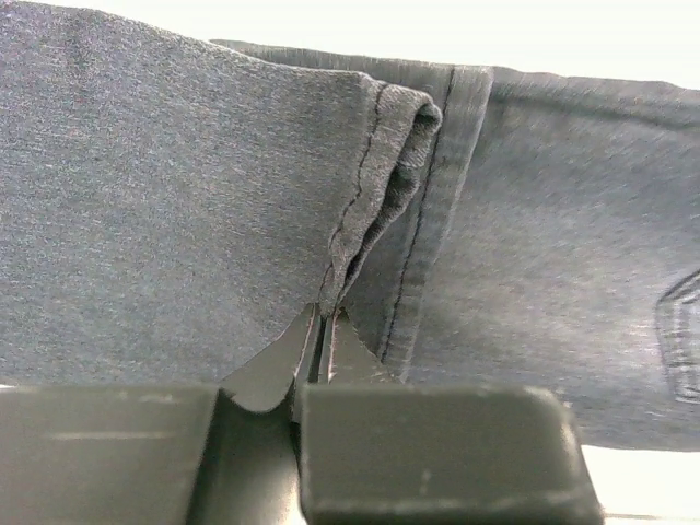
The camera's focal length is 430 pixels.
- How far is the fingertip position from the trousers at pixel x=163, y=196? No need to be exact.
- 92 mm.
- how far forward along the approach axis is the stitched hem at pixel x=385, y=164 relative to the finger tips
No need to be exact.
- 45 mm.
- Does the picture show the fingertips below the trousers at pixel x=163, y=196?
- Yes.
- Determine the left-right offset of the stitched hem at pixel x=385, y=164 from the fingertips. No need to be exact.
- 21 mm right.
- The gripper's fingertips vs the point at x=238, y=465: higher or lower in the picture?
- Higher.
